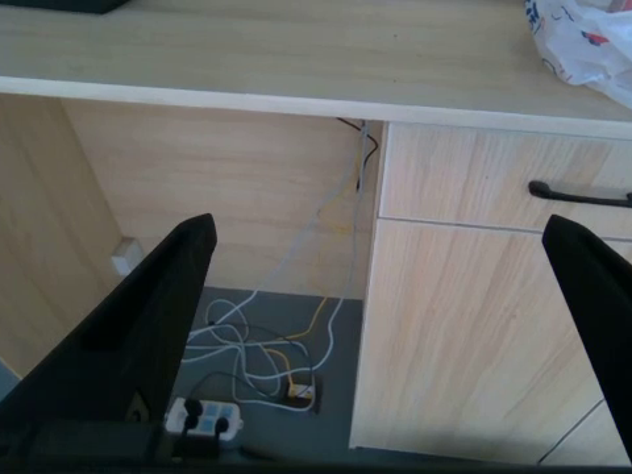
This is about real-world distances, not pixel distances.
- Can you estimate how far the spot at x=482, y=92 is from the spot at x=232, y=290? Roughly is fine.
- 112cm
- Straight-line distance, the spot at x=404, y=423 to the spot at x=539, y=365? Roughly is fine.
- 33cm
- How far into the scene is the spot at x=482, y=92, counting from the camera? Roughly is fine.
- 43cm
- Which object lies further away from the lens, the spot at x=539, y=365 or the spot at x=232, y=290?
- The spot at x=232, y=290
